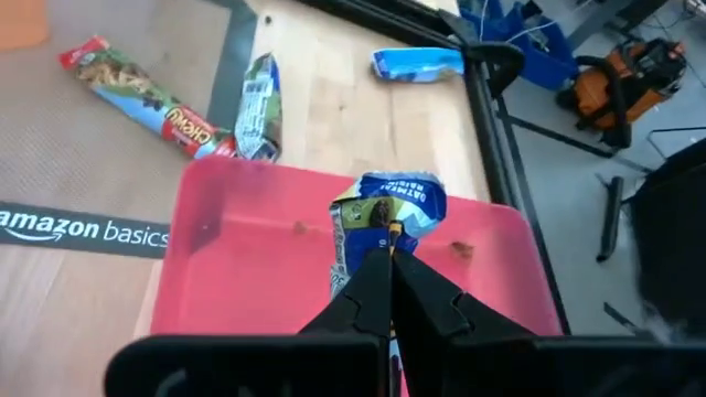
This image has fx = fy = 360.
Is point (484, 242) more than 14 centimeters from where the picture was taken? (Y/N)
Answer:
Y
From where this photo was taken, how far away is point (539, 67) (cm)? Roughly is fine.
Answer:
Roughly 235 centimeters from the viewpoint.
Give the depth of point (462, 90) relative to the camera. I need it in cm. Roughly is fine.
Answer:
It's 46 centimeters away.
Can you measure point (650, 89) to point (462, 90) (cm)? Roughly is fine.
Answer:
roughly 237 centimeters
